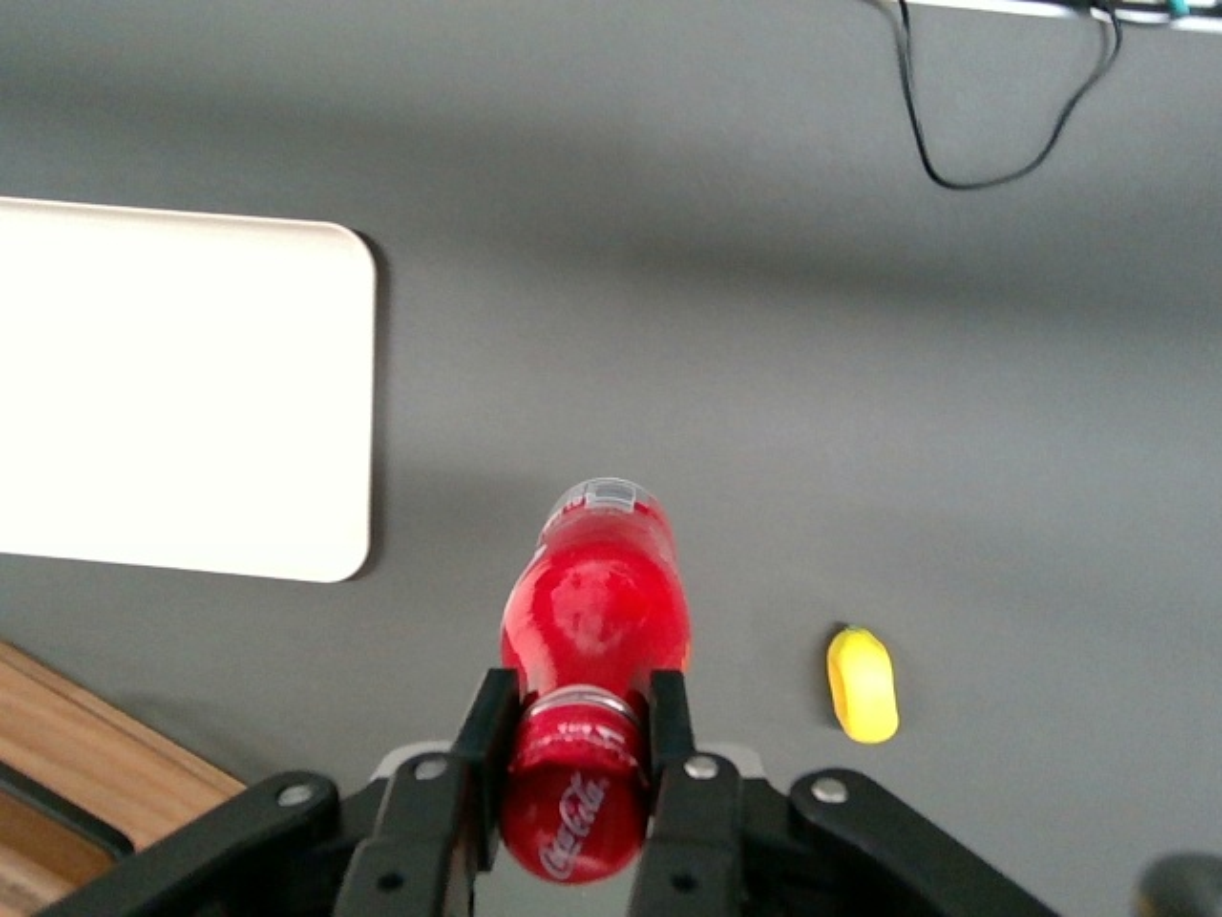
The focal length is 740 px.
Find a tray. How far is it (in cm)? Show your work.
Position in the image: (174, 392)
Edge pixels: (170, 569), (198, 214)
Size in pixels = √((198 − 170)² + (569 − 214)²) = 356 px
True size ≈ 27.1 cm
Depth = focal length × true size ÷ size in pixels = 740 × 27.1 ÷ 356 = 56.3 cm
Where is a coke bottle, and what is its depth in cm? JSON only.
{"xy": [594, 612], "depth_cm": 16.3}
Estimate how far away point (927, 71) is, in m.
0.50
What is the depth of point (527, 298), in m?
0.53
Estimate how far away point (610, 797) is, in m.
0.12
